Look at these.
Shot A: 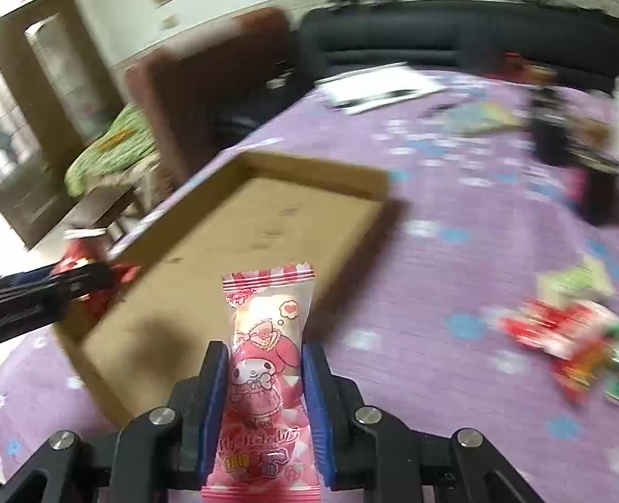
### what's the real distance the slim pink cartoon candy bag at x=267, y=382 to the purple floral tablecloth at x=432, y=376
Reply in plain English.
I'd say 13.6 centimetres.

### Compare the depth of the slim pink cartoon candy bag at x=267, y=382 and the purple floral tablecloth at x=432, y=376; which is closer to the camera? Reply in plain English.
The slim pink cartoon candy bag, it seems.

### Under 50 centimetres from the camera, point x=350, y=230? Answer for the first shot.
Yes

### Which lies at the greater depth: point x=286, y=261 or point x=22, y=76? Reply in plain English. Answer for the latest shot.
Point x=22, y=76 is more distant.

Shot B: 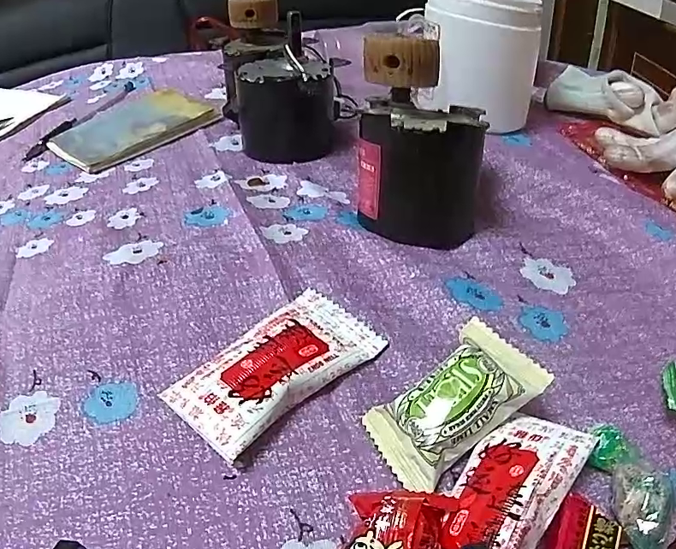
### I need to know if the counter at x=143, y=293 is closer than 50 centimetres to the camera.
Yes

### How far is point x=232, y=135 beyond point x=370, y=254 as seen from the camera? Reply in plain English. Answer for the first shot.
105.6 centimetres more distance.

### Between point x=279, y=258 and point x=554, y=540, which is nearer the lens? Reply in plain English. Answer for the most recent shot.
That's point x=554, y=540.

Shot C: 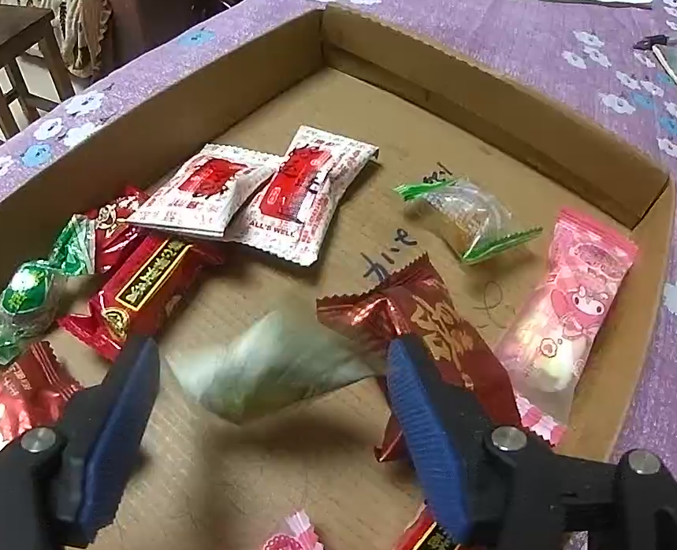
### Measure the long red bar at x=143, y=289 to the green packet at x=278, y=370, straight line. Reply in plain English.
Straight line: 5.8 centimetres.

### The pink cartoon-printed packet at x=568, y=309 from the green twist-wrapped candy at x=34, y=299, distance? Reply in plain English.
Close to 19.0 centimetres.

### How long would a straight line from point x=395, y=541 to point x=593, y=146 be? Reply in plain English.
17.7 centimetres or so.

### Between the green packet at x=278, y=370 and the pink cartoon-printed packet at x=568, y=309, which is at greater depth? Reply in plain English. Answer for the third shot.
The pink cartoon-printed packet.

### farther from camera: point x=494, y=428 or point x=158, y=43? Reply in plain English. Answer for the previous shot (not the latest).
Point x=158, y=43.

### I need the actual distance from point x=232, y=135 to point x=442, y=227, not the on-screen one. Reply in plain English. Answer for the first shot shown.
Just about 123.3 centimetres.

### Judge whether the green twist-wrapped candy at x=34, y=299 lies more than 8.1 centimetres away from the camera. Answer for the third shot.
Yes

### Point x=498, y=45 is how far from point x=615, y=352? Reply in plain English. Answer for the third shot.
Estimated: 22.7 centimetres.

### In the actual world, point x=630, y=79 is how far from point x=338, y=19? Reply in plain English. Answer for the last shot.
Close to 22.0 centimetres.

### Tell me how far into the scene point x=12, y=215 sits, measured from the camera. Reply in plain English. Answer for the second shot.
I'd say 26.8 centimetres.

